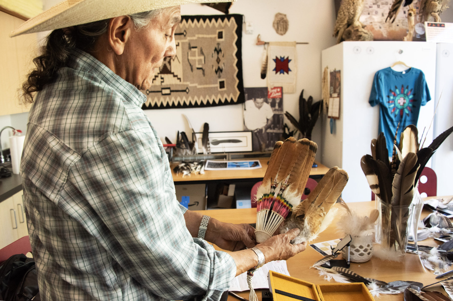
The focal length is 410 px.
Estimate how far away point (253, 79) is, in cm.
369.2
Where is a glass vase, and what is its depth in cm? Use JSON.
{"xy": [398, 223], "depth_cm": 171.0}
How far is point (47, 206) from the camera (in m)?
1.17
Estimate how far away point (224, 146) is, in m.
3.76
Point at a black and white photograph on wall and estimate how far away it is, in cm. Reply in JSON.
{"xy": [263, 116], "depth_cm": 373.6}
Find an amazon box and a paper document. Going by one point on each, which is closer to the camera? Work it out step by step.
Amazon box: pixel (192, 195), depth ≈ 346.9 cm
Paper document: pixel (258, 276), depth ≈ 164.9 cm
Depths: 164.9 < 346.9
Closer to the camera: paper document
